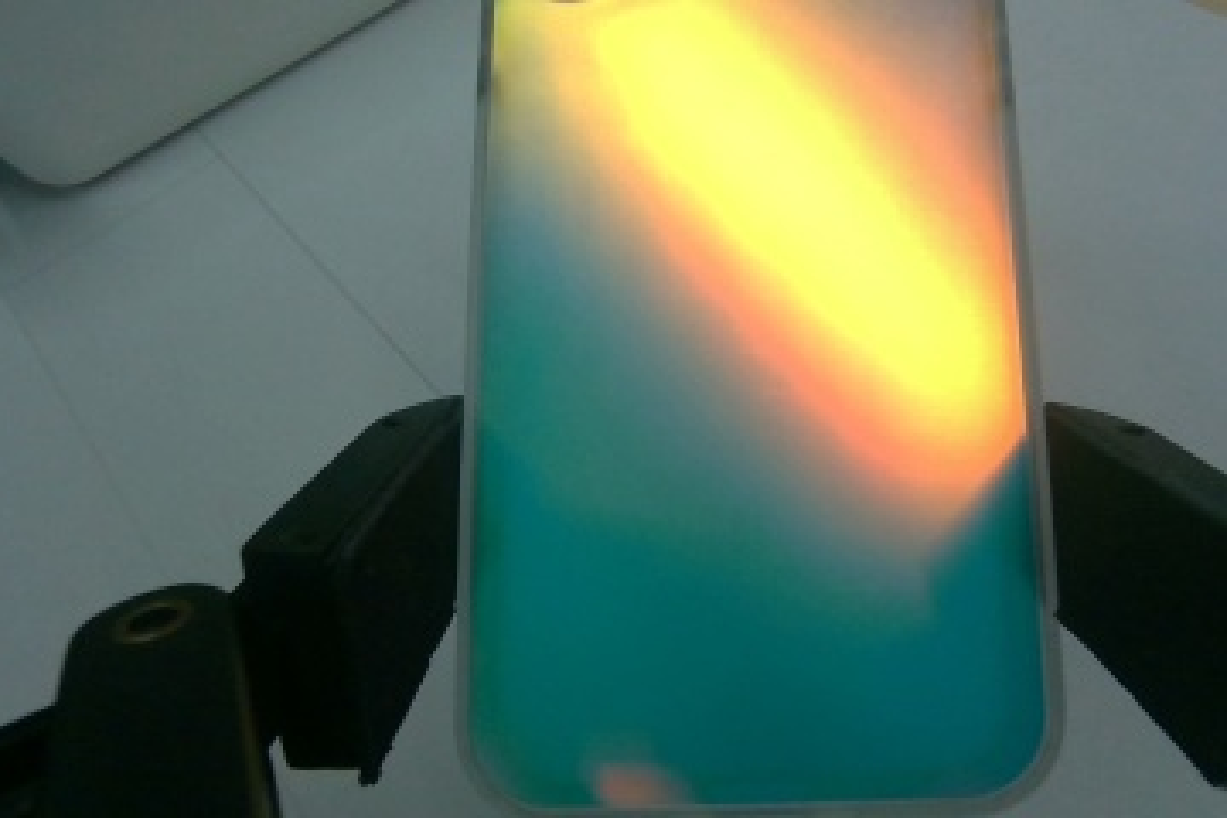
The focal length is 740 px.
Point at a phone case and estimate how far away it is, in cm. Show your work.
Position in the image: (758, 622)
Endpoints: (468, 405), (1034, 405)
Size in the image = 1034 - 468 = 566 px
Actual size ≈ 6.5 cm
Distance = focal length · actual size / size in the image = 740 · 6.5 / 566 = 8.5 cm
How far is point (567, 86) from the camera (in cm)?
9.0
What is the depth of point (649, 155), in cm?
8.9
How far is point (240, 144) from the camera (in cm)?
30.1
